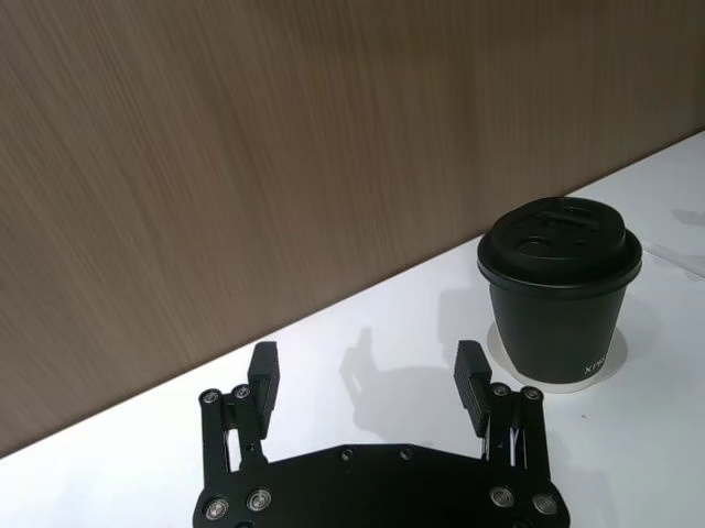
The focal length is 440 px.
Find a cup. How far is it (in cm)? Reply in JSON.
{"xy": [563, 297], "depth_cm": 22.9}
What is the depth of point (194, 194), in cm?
33.2
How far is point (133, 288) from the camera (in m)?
0.34
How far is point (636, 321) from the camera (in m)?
0.32
